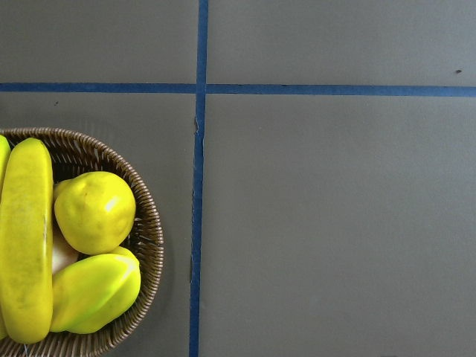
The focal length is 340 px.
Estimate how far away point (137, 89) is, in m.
0.364
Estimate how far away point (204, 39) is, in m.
0.357
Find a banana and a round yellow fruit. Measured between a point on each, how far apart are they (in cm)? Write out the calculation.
Banana: at (26, 237), depth ≈ 27.5 cm
Round yellow fruit: at (94, 211), depth ≈ 28.6 cm
Offset across the image ≈ 5.4 cm
Depth offset = 28.6 − 27.5 = 1.1 cm
Distance = √(offset across the image² + depth offset²) = √(5.4² + 1.1²) = 5.5 cm
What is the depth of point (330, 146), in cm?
35.0
